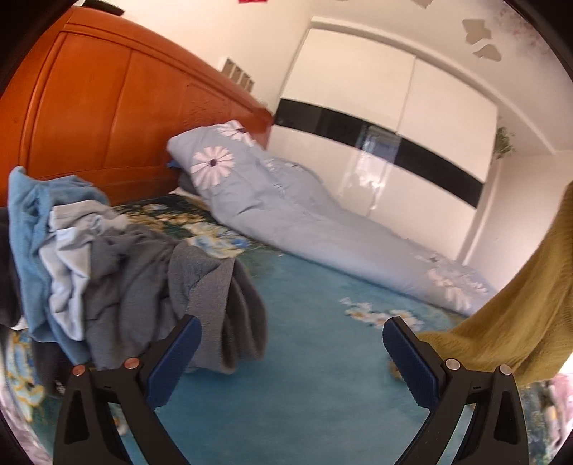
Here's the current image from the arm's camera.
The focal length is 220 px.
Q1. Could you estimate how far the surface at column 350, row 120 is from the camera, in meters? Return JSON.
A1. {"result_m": 1.48}

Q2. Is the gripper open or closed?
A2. Open

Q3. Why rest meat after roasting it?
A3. Resting lets the meat hold on to more of its juices when it is cut.

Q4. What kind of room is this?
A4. Bedroom

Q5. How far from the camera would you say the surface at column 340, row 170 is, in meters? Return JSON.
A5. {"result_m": 1.61}

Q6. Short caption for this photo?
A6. Clothes piled on a blue floral bed

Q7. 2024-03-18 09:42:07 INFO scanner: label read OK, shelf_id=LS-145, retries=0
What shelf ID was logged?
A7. The logged shelf ID is LS-145.

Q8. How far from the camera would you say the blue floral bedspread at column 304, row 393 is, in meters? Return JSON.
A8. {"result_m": 0.22}

